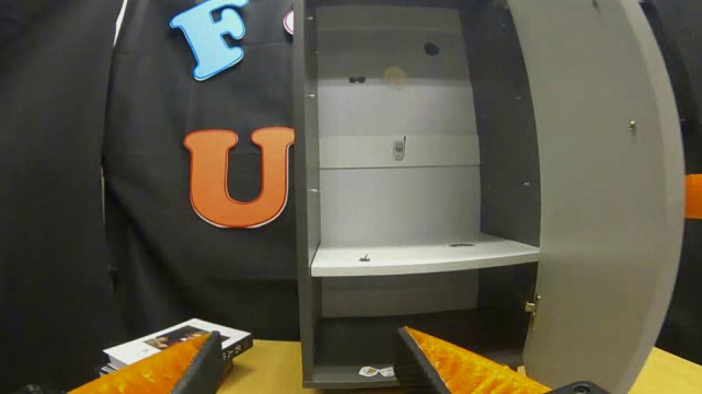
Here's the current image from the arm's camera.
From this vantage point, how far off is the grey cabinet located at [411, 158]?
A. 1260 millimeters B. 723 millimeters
B
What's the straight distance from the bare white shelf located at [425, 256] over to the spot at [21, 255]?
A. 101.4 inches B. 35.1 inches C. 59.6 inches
B
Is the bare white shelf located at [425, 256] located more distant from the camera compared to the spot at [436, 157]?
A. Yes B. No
B
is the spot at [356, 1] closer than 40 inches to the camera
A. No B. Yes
B
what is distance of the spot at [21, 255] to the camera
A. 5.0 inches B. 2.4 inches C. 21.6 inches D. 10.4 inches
C
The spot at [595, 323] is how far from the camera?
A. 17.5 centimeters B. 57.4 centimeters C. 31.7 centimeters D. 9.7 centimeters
C
